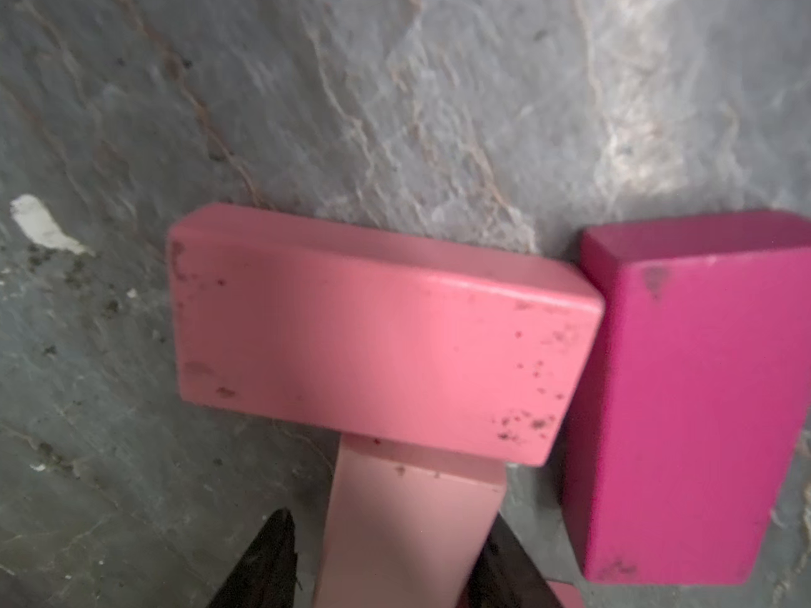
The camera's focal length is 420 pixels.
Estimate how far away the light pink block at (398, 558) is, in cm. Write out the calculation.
Physical size ≈ 2.7 cm
Opposite edges: (323, 544), (470, 572)
Size in the image = √((470 - 323)² + (572 - 544)²) = 150 px
Depth = focal length × physical size / size in the image = 420 × 2.7 / 150 = 7.6 cm
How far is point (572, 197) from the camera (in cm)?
6.5
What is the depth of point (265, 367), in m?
0.065
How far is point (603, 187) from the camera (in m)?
0.064
